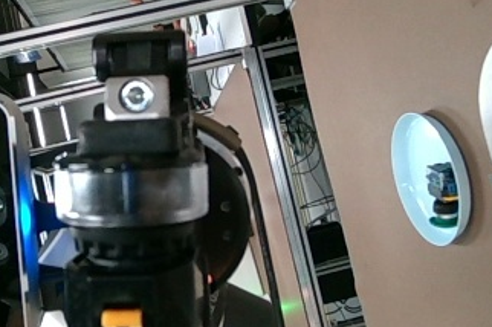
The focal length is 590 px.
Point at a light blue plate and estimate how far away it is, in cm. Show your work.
Position in the image: (424, 142)
Endpoints: (413, 113), (450, 244)
Span in the image = √((450 - 413)² + (244 - 113)²) = 136 px
Actual span ≈ 18.1 cm
Distance = focal length · actual span / span in the image = 590 · 18.1 / 136 = 78.5 cm
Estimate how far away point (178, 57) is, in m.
0.16
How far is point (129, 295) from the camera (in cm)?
14.7
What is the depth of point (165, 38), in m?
0.16
